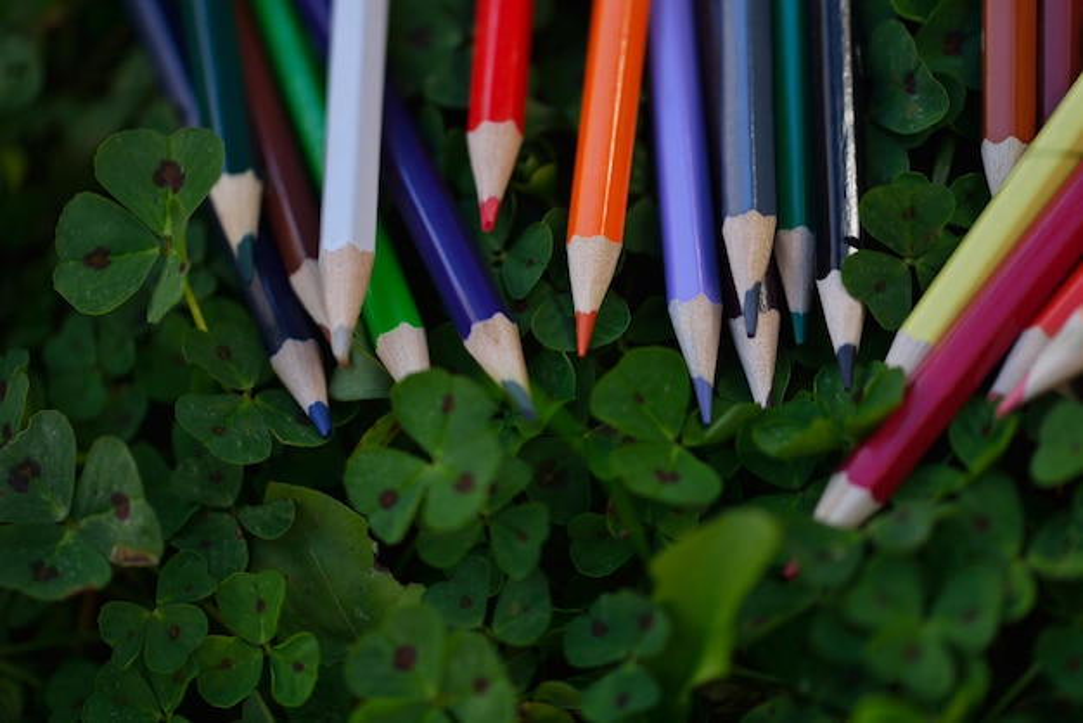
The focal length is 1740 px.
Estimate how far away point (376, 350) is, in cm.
24.8
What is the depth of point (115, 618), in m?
0.246
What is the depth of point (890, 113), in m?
0.258
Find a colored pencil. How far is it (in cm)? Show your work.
Pixel: (450, 253)
Edge pixels: (384, 87), (526, 415)
Apparent span = sqrt((526 - 384)^2 + (415 - 87)^2) = 357 px
Actual span: about 5.2 cm
Depth = focal length * actual span / apparent span = 1740 * 5.2 / 357 = 25.3 cm
